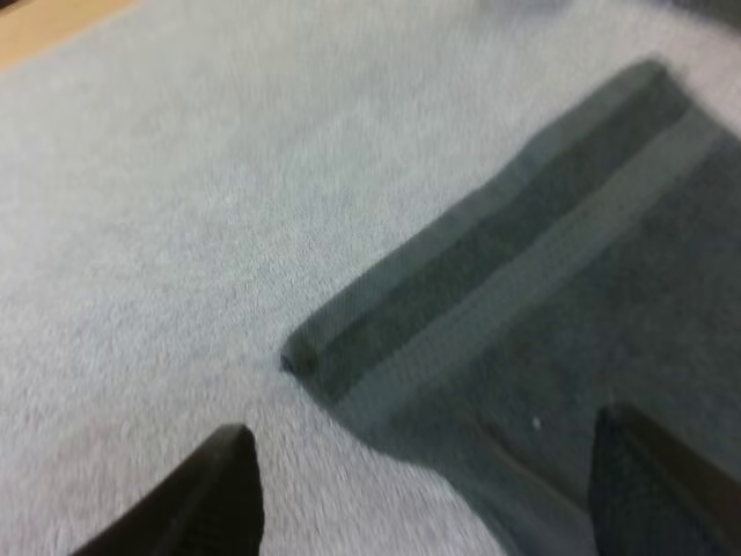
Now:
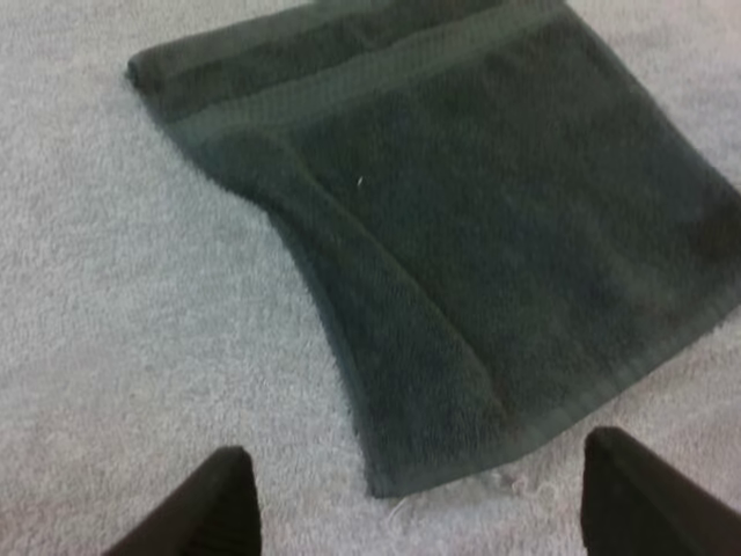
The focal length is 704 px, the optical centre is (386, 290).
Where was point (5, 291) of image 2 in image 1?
out of view
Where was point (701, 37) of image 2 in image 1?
out of view
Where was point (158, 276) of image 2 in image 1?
out of view
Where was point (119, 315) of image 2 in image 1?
out of view
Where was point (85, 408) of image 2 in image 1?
out of view
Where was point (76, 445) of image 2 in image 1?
out of view
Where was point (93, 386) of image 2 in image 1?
out of view
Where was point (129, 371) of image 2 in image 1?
out of view
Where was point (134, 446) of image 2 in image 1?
out of view
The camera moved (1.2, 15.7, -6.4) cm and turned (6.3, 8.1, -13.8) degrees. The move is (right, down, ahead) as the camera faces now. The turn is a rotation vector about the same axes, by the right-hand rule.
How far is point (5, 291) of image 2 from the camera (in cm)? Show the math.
Same point in image 1: out of view, so can't triangulate
Depth ≈ 30.1 cm
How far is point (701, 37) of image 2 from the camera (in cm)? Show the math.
Same point in image 1: out of view, so can't triangulate
Depth ≈ 46.1 cm
